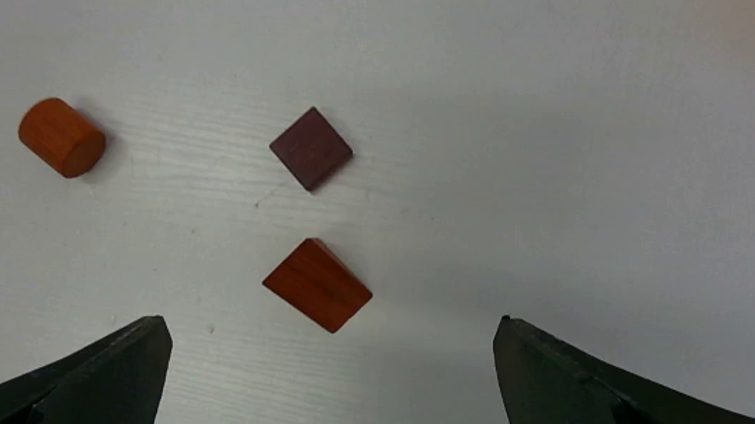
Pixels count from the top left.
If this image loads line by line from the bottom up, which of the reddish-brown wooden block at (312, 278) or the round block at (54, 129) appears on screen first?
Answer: the reddish-brown wooden block
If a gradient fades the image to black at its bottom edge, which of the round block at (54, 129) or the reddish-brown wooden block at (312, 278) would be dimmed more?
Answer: the reddish-brown wooden block
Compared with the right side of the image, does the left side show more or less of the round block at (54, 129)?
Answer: more
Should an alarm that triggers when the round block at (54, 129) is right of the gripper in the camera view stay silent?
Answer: yes
